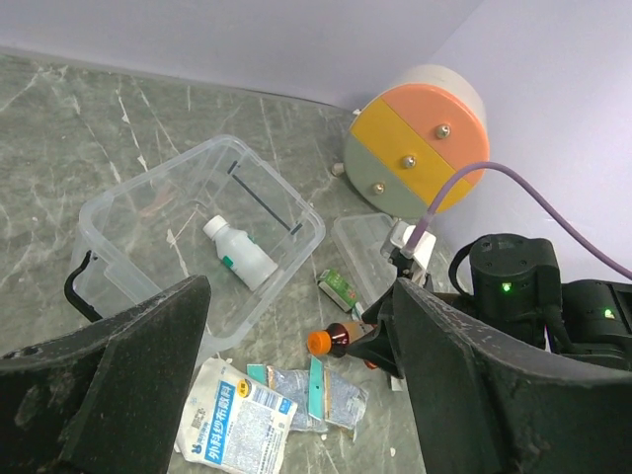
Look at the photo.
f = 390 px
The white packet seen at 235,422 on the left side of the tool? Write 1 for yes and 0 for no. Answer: 1
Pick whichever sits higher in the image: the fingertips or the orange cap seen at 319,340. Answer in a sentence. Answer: In the image, the fingertips appear higher than the orange cap seen at 319,340.
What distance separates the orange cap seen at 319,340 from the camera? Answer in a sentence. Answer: The picture puts the orange cap seen at 319,340 at a depth of 475 mm.
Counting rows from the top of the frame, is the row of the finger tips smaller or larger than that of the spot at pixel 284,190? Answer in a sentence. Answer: The row number is larger for the finger tips.
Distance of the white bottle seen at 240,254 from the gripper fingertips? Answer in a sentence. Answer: The gap between the jaw tips and the white bottle seen at 240,254 is about 331 mm.
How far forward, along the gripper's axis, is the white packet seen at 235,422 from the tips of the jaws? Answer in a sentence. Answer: Measured along the approach axis, the fingertips are short of the white packet seen at 235,422 by 24 mm.
